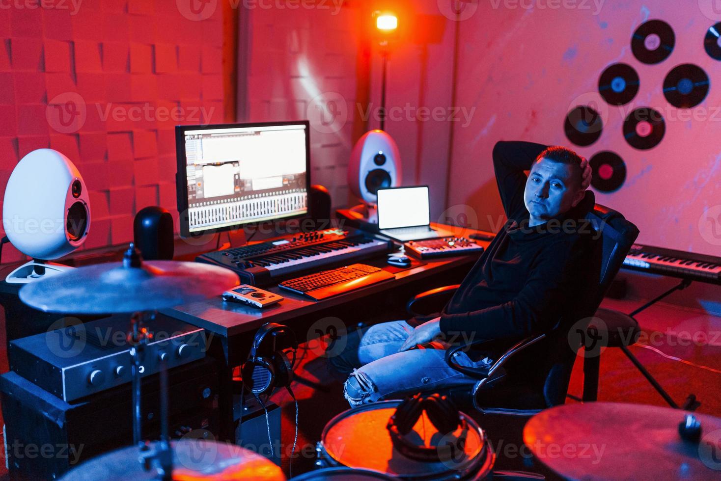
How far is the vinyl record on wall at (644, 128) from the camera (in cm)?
432.4
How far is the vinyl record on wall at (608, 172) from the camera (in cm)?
451.2
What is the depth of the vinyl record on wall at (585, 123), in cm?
454.3
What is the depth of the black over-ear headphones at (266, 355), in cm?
219.7
